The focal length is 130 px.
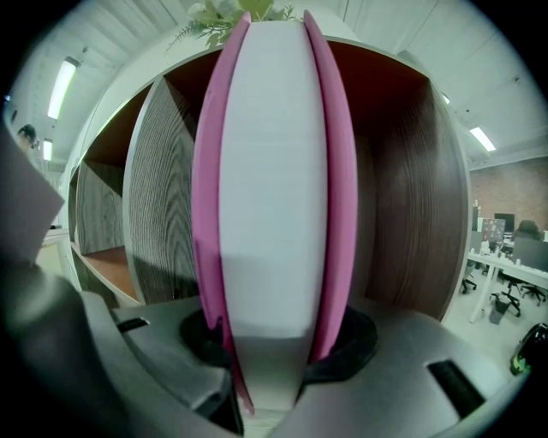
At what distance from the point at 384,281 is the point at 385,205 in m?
0.105

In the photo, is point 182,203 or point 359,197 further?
point 359,197

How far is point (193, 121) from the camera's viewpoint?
115 millimetres

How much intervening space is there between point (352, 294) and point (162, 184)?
0.293 metres

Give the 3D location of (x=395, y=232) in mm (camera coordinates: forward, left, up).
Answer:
(128, -152, -14)

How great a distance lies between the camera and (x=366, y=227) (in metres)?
0.172

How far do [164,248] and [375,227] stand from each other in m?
0.264

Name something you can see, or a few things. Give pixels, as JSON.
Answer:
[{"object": "book", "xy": [274, 171]}]

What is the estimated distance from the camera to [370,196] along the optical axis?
0.550 ft

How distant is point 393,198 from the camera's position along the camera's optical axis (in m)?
0.130

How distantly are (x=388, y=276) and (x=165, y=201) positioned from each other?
26.9 cm

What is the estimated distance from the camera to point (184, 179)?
0.117 m

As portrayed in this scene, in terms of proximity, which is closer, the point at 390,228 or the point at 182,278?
the point at 182,278

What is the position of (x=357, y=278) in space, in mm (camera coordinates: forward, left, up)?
(180, -135, -94)

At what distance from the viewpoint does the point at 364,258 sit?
0.176 m

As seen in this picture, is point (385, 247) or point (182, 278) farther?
point (385, 247)

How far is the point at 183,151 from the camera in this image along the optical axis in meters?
0.110

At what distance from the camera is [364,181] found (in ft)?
0.551
